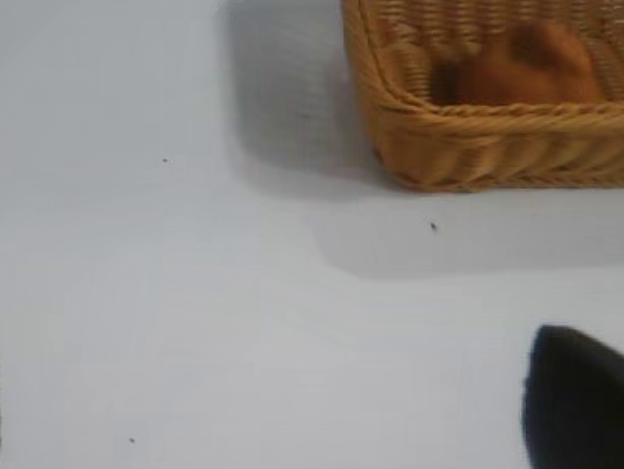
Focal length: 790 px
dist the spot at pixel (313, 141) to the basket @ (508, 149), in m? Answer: 0.126 metres
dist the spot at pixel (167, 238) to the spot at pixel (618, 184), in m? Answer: 0.276 metres
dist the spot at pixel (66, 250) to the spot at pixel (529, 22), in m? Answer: 0.357 metres
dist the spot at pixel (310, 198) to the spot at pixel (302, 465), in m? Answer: 0.163 metres
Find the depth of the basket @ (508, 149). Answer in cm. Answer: 43.2 centimetres
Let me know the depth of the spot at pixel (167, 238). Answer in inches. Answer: 17.5 inches
